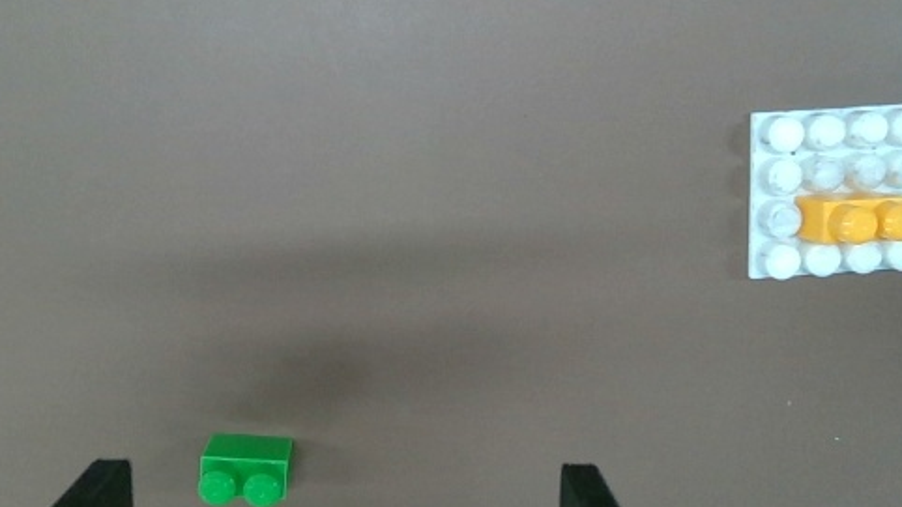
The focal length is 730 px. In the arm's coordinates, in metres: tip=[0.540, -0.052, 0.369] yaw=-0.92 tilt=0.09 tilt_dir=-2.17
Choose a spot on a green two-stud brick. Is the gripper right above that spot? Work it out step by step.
Green two-stud brick: pixel (244, 468)
Going straight down, the gripper lands at: (365, 199)
Error right in the image ≈ -0.093 m
Error up in the image ≈ -0.186 m
Image right, in the arm's axes = (cos(yaw), sin(yaw)) = (cos(-0.92), sin(-0.92)) = (0.606, -0.796)
Image up, in the arm's axes = (-sin(yaw), cos(yaw)) = (0.796, 0.606)
Move = error right × image right + error up × image up = -0.093 × (0.606, -0.796) + (-0.186) × (0.796, 0.606) = (-0.204, -0.039) m
New position = tip + move = (0.540, -0.052) + (-0.204, -0.039) = (0.336, -0.091) m
Length of the move = √((-0.204)² + (-0.039)²) = 0.208 m
Lined up (within 0.02 m)? 0.208 ≥ 0.02, so no
